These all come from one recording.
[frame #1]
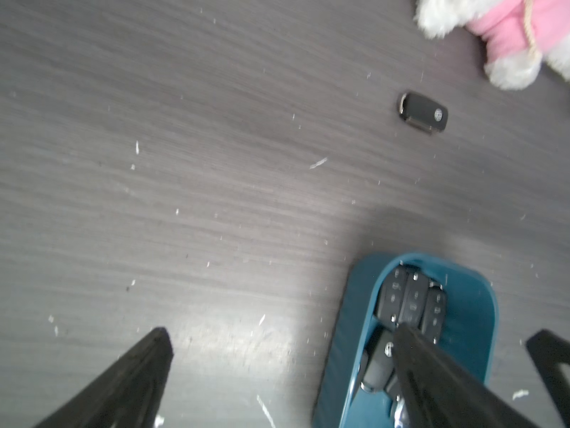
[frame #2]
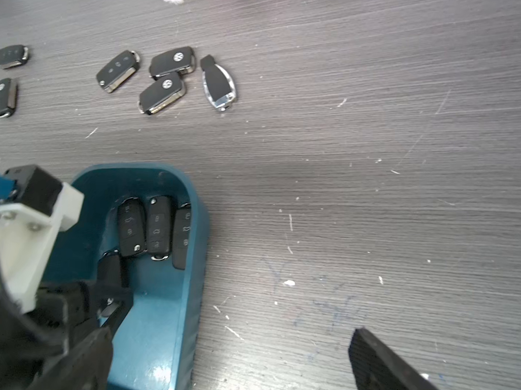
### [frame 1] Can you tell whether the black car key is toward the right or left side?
Right.

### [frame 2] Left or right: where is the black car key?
Left.

